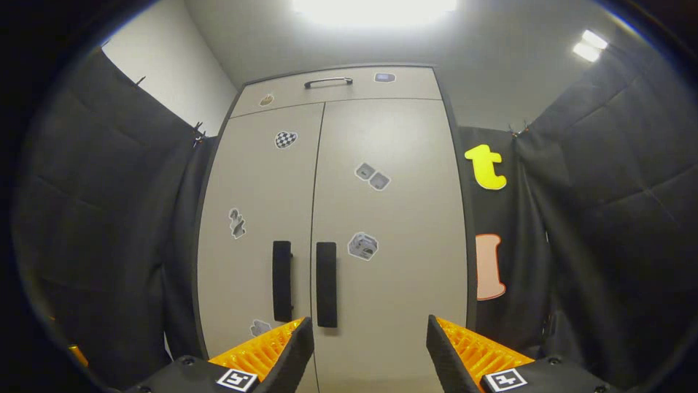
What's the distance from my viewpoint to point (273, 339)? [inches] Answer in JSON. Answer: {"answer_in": 4.1}
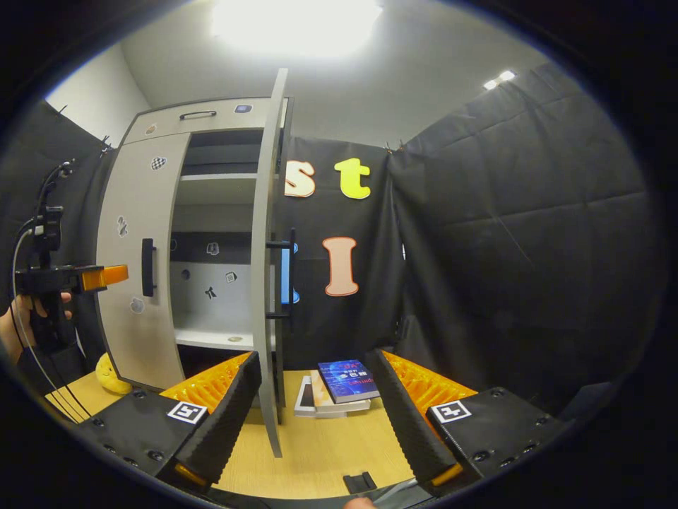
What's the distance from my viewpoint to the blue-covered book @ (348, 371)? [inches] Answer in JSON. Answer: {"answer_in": 24.8}
